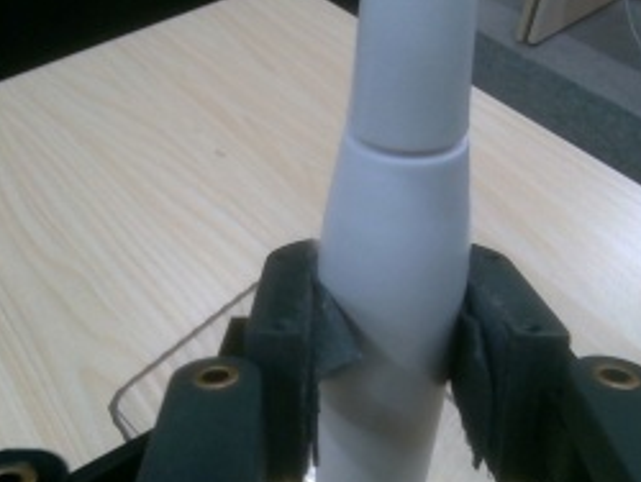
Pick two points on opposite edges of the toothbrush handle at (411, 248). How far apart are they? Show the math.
True size ≈ 2.3 cm
Opposite edges: (318, 245), (467, 251)
Size in the image = √((467 - 318)² + (251 - 245)²) = 149 px
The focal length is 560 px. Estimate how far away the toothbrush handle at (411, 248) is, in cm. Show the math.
Distance from the camera = focal length · true size / size in the image = 560 · 2.3 / 149 = 8.6 cm
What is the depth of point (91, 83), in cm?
43.9
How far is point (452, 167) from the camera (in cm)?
7.8
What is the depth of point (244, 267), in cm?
33.1
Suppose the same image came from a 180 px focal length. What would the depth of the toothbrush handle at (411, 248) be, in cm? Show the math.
Distance from the camera = focal length · true size / size in the image = 180 · 2.3 / 149 = 2.8 cm
